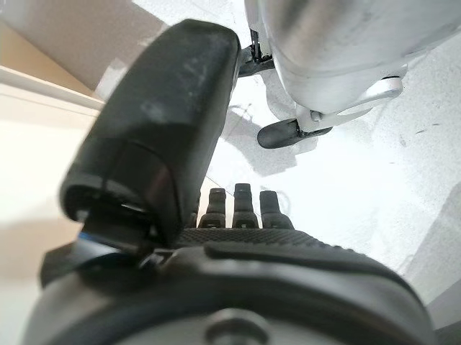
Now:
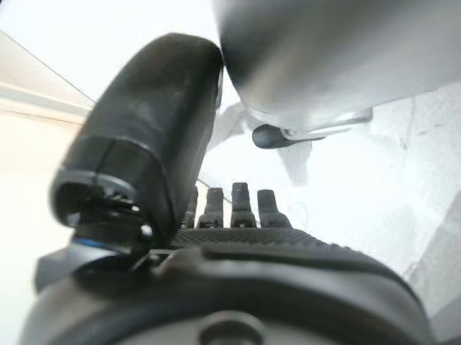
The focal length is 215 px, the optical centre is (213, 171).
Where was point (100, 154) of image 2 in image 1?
moved
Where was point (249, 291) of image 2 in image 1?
on the gripper
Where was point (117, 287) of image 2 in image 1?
on the gripper
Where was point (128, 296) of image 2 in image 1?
on the gripper
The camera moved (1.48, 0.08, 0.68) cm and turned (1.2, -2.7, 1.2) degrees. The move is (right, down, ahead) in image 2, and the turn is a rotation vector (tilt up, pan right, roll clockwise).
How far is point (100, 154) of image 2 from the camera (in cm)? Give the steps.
Same point in image 1: it moved, so can't triangulate
Depth ~ 5.1 cm
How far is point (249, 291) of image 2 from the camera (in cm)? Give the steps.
Same point in image 1: it moves with the camera, so can't triangulate
Depth ~ 4.8 cm
